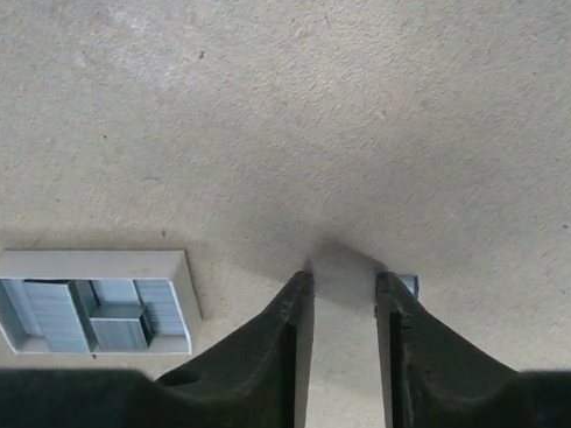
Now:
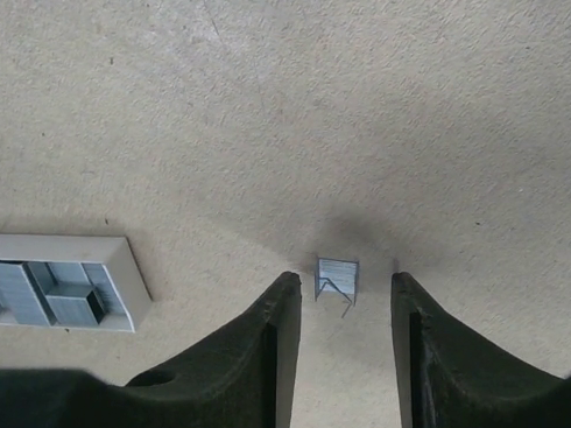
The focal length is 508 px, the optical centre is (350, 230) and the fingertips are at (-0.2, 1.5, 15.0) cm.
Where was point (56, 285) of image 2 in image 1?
[99, 306]
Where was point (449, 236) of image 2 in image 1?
[534, 240]
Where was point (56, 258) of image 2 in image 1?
[108, 275]
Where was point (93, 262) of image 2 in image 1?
[154, 279]
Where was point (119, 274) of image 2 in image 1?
[180, 291]
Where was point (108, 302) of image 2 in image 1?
[157, 323]
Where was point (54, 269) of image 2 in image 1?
[98, 289]
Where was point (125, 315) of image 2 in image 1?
[181, 336]
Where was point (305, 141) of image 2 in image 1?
[404, 144]
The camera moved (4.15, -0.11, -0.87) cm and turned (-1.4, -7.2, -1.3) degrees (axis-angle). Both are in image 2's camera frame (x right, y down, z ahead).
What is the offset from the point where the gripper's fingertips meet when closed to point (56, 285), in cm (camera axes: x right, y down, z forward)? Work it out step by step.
In image 1: (99, 306)
Lens distortion: small
Corrected for the turn = (99, 306) rotated by (1.4, 7.2, 1.3) degrees = (173, 285)
Disparity in x = 173 - 56 = 117 px
Pixels from centre = 173 - 350 = -177 px
Depth = (focal length * move right - pixels from centre * move ahead) / disparity = (508 * 4.15 - (-177) * (-0.87)) / 117 = (2108.2 - 153.99) / 117 = 1954.21 / 117 = 16.7 cm
Right of the camera = (x - centre x) * depth / focal length = (56 - 350) * 16.7 / 508 = -9.7 cm
Down from the camera = (y - centre y) * depth / focal length = (285 - 230) * 16.7 / 508 = 1.8 cm
Offset = (right, down, depth) - fingertips = (-9.7, 1.8, 16.7) - (-0.2, 1.5, 15.0) = (-9.5, 0.3, 1.7) cm
Is that point where the fingertips would close? no
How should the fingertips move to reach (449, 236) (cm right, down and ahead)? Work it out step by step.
In image 1: (534, 240)
Lens distortion: small
Corrected for the turn = (534, 240) rotated by (1.4, 7.2, 1.3) degrees = (610, 233)
Disparity in x = 610 - 449 = 161 px
Pixels from centre = 610 - 350 = 260 px
Depth = (focal length * move right - pixels from centre * move ahead) / disparity = (508 * 4.15 - 260 * (-0.87)) / 161 = (2108.2 - (-226.2)) / 161 = 2334.4 / 161 = 14.5 cm
Right of the camera = (x - centre x) * depth / focal length = (449 - 350) * 14.5 / 508 = 2.8 cm
Down from the camera = (y - centre y) * depth / focal length = (236 - 230) * 14.5 / 508 = 0.2 cm
Offset = (right, down, depth) - fingertips = (2.8, 0.2, 14.5) - (-0.2, 1.5, 15.0) = (3.0, -1.3, -0.5) cm
Is that point where the fingertips would close? maybe
